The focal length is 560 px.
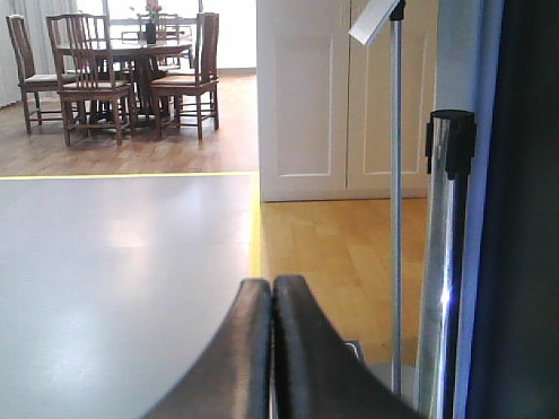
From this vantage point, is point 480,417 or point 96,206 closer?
point 480,417

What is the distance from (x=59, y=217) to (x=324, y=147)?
150.3 cm

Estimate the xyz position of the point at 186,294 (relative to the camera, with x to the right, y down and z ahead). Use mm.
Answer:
(-367, 336, 2259)

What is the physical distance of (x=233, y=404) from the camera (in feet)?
0.240

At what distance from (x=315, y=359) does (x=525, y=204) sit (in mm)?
858

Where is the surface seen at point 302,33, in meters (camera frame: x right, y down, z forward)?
(0.118, -0.904, 2.819)

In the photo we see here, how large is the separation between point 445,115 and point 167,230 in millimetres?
2126

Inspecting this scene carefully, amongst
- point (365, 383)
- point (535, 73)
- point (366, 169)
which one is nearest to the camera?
point (365, 383)

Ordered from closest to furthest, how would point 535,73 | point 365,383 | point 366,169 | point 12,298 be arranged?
point 365,383 < point 535,73 < point 12,298 < point 366,169

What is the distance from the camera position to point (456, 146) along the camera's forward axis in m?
0.935

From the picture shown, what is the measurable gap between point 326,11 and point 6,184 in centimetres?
234.1

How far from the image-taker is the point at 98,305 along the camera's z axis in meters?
2.195

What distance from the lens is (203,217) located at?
9.868 ft

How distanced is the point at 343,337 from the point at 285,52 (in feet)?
5.012

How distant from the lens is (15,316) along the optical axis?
215.0 cm

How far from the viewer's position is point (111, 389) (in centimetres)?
175.2

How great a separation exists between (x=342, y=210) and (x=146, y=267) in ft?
3.736

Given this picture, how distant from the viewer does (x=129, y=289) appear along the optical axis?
7.565ft

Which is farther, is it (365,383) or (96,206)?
(96,206)

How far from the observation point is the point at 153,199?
3290 millimetres

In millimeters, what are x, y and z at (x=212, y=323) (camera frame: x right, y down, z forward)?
(-243, 417, 2092)

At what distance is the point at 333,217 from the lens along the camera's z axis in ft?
9.858

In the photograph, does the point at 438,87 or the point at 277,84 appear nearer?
the point at 438,87
